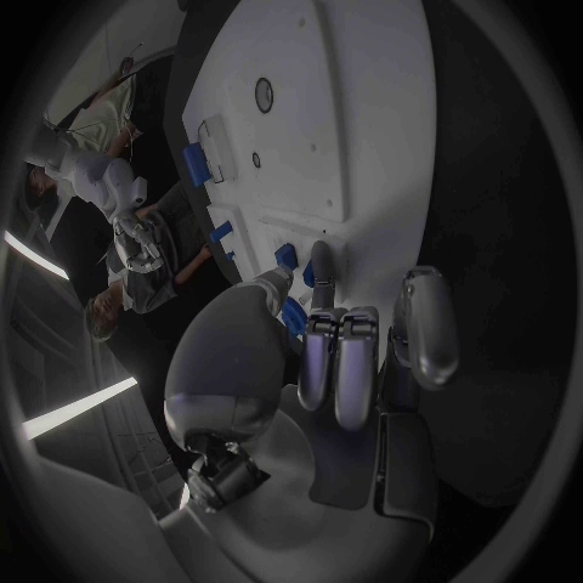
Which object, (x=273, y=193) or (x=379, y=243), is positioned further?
(x=273, y=193)

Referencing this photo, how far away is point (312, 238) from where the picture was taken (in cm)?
13.7

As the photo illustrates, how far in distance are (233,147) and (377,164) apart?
171 millimetres

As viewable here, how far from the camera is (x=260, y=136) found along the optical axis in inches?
4.60

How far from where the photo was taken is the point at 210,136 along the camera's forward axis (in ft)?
0.495

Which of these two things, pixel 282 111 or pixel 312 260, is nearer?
pixel 282 111

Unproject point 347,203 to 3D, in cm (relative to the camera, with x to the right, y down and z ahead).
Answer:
(3.6, -4.8, 10.1)

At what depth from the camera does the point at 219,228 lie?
0.827ft

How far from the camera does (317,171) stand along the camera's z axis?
98mm

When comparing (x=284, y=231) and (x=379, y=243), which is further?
(x=284, y=231)

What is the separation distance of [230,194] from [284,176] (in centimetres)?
15.8

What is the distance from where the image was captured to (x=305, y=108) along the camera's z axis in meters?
0.077

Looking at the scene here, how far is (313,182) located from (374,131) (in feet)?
0.163

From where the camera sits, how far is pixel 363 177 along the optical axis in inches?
3.41

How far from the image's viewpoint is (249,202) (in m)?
0.205

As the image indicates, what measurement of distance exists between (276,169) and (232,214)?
0.453 ft

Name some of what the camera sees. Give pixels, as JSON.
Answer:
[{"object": "board", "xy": [364, 109]}]

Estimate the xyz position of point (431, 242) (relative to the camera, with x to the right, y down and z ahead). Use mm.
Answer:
(82, -24, 77)
